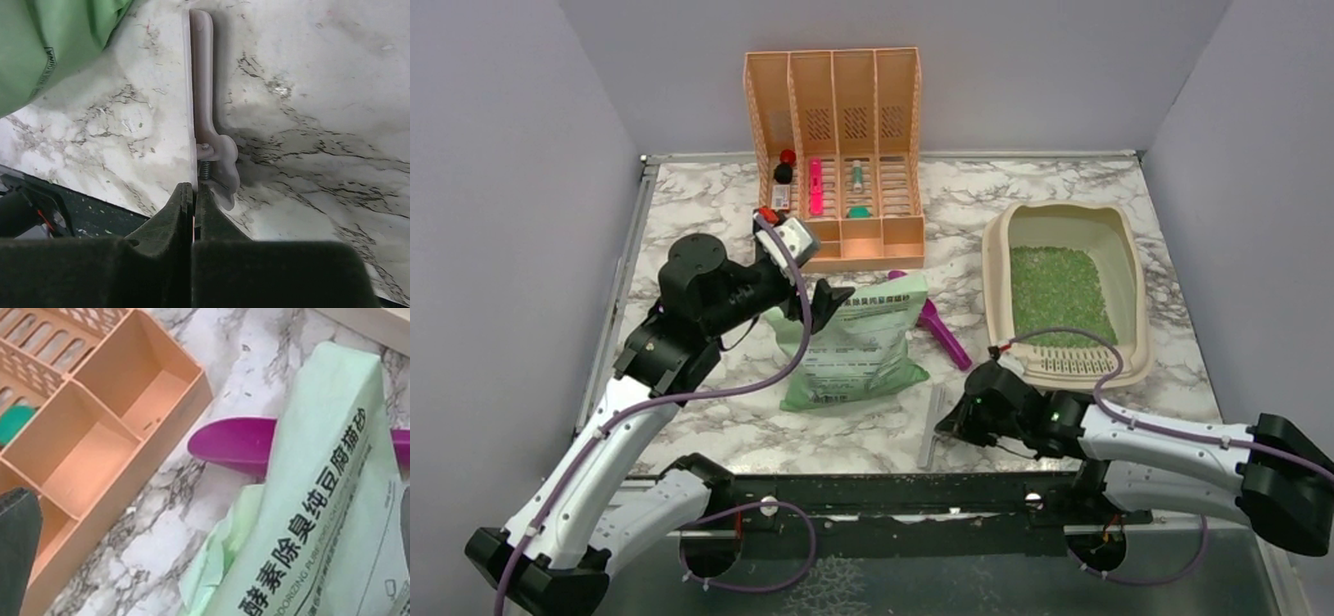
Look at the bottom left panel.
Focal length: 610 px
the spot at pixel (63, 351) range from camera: 611 millimeters
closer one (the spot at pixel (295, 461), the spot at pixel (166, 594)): the spot at pixel (295, 461)
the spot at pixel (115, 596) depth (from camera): 484 millimeters
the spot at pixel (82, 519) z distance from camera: 473 millimeters
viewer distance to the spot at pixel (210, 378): 561 millimeters
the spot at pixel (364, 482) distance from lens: 309 millimeters
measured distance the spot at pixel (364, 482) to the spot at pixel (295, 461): 51 millimeters
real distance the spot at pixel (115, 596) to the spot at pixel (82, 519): 66 millimeters
